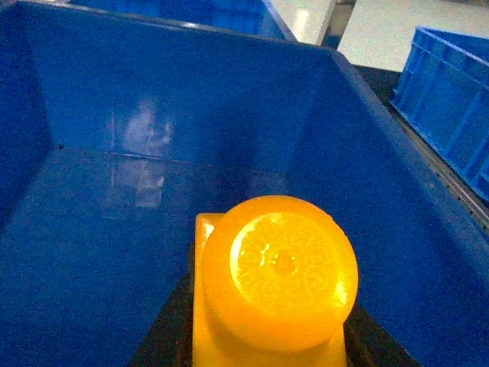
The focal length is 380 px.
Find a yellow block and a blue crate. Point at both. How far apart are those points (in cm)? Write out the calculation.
Yellow block: pixel (278, 276), depth ~ 6.6 cm
Blue crate: pixel (242, 14), depth ~ 78.7 cm
Offset in the image plane ~ 40.7 cm
Depth offset = 78.7 - 6.6 = 72.1 cm
Total distance = sqrt(offset in the image plane**2 + depth offset**2) = sqrt(40.7**2 + 72.1**2) = 82.8 cm
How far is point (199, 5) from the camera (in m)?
0.782
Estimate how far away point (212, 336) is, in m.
0.073
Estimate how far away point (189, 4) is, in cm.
78.1
